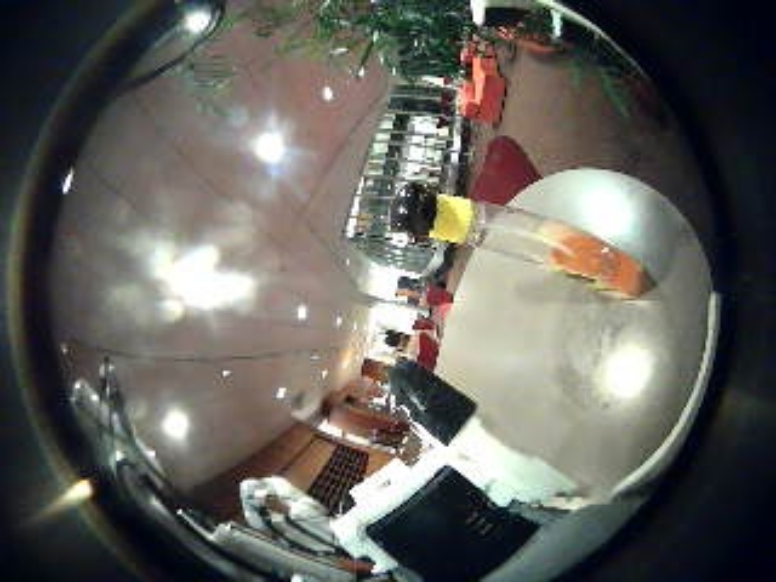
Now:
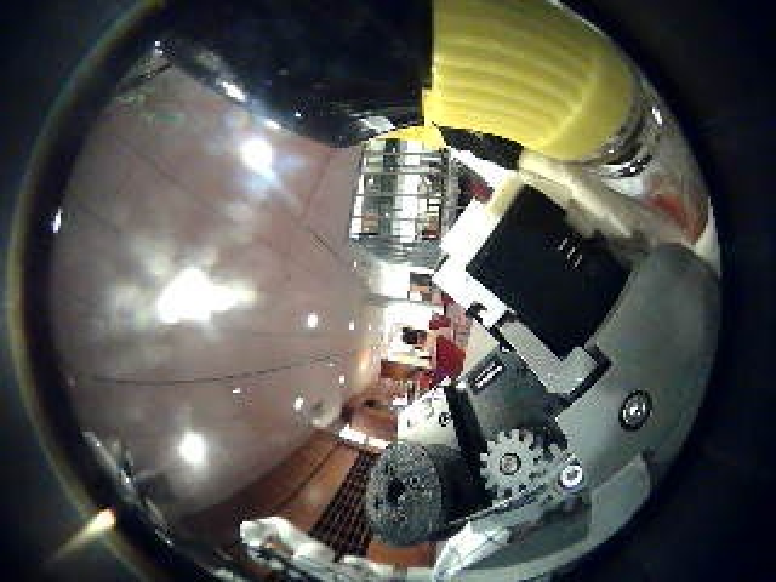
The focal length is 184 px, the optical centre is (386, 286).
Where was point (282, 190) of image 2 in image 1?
[286, 181]
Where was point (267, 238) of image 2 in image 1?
[268, 227]
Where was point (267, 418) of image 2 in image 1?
[251, 404]
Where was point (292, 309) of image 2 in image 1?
[284, 299]
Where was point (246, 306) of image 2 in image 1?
[241, 292]
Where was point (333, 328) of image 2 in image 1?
[321, 323]
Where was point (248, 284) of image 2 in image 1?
[245, 271]
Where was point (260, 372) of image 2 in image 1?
[248, 358]
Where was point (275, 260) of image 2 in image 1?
[273, 251]
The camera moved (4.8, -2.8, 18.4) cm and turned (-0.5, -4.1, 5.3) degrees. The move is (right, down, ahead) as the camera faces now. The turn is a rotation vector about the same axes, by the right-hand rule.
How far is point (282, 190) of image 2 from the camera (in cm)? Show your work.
Match in image 1: (286, 181)
Lens distortion: too large to triangulate
Estimated depth ≈ 223.2 cm
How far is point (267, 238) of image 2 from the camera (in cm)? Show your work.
Match in image 1: (268, 227)
Lens distortion: too large to triangulate
Estimated depth ≈ 216.5 cm
